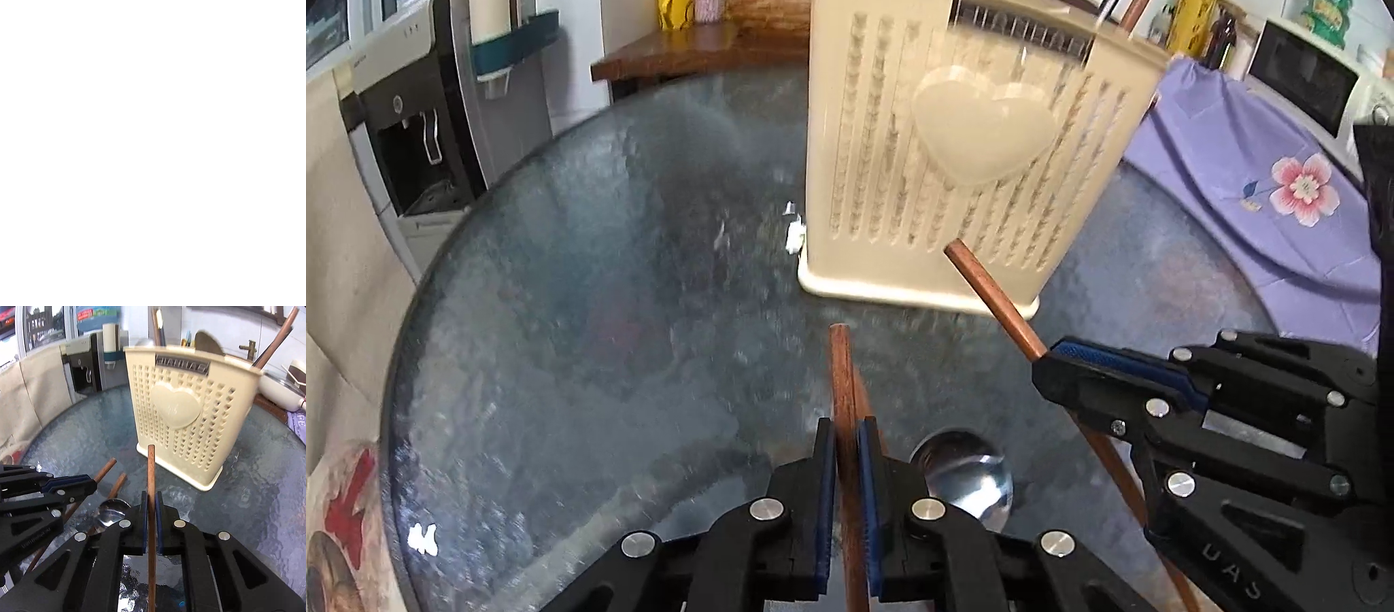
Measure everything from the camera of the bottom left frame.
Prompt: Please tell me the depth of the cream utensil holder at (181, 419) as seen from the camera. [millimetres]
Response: 138

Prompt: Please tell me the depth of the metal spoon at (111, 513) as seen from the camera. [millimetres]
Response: 142

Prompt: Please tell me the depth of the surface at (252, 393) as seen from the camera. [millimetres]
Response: 80

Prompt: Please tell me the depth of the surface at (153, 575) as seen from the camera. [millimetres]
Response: 92

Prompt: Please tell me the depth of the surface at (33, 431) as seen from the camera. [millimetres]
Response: 750

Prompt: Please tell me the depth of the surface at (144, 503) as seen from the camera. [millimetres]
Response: 103

